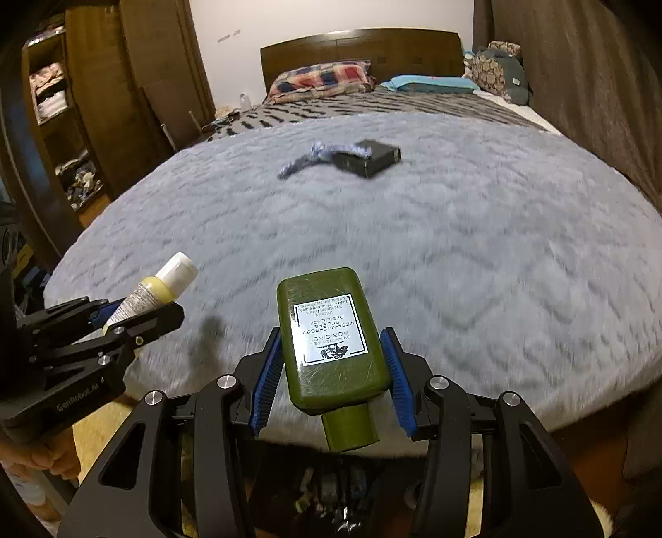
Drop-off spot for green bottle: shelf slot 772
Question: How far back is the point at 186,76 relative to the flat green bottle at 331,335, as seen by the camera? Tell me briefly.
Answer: Roughly 124.8 centimeters.

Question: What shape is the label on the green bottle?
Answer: Roughly rectangular

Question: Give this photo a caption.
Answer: A black gripper holds a green bottle upside down in front of a bed with a fluffy grey cover.

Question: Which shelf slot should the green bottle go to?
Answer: The green bottle should go to shelf slot 772.

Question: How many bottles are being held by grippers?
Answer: Two bottles are being held by grippers.

